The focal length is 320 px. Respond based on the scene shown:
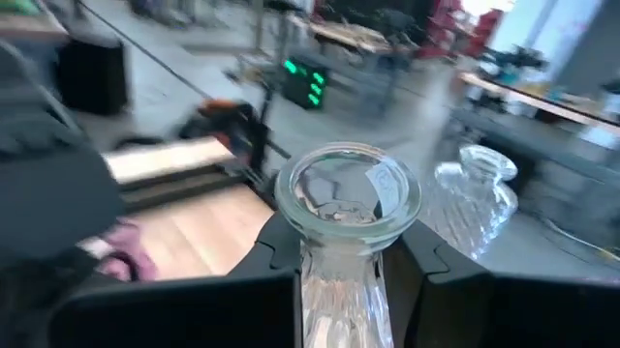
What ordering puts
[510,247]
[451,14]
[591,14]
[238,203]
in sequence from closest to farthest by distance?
[238,203] < [510,247] < [591,14] < [451,14]

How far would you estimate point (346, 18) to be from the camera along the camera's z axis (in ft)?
12.443

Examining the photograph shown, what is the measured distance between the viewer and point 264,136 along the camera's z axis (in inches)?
64.64

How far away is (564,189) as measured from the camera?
2706mm

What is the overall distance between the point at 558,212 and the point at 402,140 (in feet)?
4.911

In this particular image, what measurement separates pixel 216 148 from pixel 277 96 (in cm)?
320.2

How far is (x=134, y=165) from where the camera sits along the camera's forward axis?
61.5 cm

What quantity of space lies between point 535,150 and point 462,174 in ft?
9.085

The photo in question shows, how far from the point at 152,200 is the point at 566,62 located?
3.788 metres

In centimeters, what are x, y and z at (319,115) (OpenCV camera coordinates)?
(11.0, -64.2, 353.1)

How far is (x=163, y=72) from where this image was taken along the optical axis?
3663 millimetres

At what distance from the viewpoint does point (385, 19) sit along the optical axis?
3.479 m

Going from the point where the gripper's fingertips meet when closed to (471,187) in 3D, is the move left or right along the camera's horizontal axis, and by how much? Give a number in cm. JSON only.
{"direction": "right", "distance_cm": 9.2}

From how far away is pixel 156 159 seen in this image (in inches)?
25.57

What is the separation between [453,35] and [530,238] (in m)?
3.149

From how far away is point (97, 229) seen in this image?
0.176m

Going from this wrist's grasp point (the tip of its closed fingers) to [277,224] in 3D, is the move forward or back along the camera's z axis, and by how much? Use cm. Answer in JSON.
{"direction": "back", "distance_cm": 2.1}

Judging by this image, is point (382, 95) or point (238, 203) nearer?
point (238, 203)

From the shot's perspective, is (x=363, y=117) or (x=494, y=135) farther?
(x=363, y=117)

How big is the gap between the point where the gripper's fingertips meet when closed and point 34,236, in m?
0.155

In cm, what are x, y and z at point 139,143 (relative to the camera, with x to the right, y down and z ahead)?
(-90.5, -15.4, 166.1)

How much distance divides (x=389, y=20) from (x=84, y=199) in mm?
3810

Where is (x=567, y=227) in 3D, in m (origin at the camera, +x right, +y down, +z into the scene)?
(2.069, 0.444, 2.494)

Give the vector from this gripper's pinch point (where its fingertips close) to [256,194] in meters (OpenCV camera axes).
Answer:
(-0.116, 0.026, 0.513)

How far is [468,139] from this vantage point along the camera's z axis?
3010mm

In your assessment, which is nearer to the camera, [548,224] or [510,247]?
[510,247]

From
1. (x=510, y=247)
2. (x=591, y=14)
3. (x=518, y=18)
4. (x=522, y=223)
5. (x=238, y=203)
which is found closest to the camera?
(x=238, y=203)
